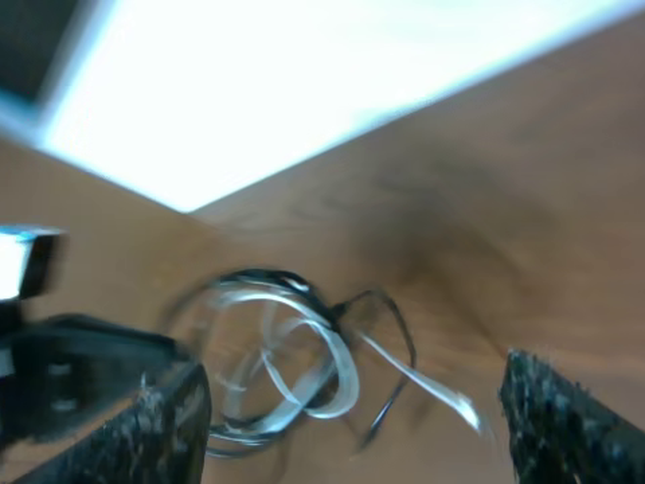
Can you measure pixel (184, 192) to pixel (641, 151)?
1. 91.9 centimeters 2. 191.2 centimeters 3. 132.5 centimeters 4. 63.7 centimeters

1

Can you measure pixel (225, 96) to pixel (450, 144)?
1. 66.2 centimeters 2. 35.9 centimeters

2

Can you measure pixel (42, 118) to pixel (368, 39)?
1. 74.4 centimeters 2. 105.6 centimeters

1

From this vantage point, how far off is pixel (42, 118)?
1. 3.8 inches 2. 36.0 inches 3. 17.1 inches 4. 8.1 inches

2

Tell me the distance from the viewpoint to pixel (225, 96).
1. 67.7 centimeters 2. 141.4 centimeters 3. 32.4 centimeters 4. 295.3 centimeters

1

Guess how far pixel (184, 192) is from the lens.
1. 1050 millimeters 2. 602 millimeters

1

